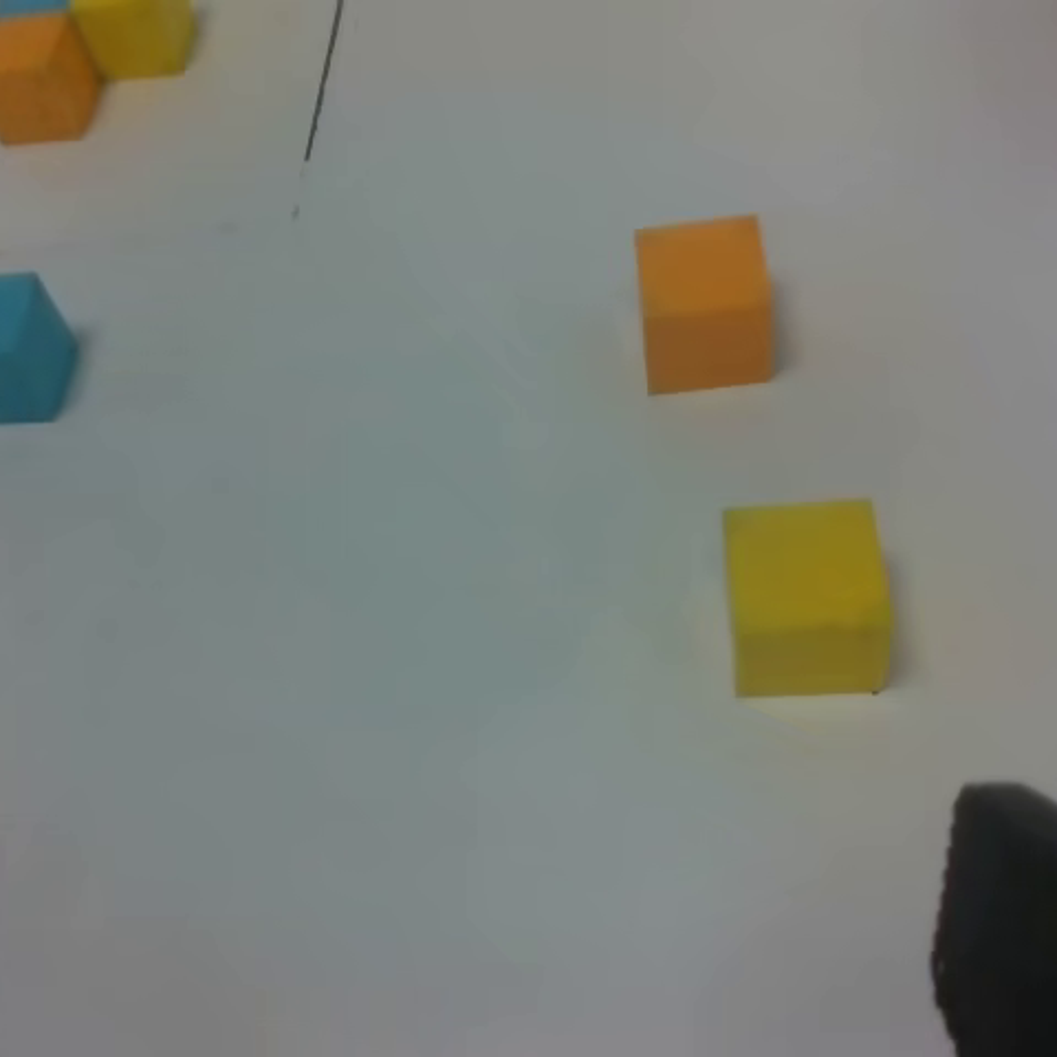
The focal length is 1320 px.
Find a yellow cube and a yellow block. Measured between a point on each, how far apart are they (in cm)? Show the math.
Yellow cube: pixel (809, 584), depth ≈ 35.9 cm
Yellow block: pixel (139, 38), depth ≈ 61.7 cm
Offset in the image plane ≈ 33.3 cm
Depth offset = 61.7 - 35.9 = 25.8 cm
Total distance = √(offset in the image plane² + depth offset²) = √(33.3² + 25.8²) = 42.1 cm
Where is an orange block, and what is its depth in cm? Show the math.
Pixel: (707, 296)
Edges: (700, 224), (713, 386)
Size in pixels = √((713 - 700)² + (386 - 224)²) = 163 px
Actual size ≈ 5.4 cm
Depth = focal length × actual size / size in pixels = 1320 × 5.4 / 163 = 43.7 cm
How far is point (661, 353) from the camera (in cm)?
44.2
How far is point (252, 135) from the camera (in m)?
0.595
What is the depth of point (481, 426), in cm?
46.5
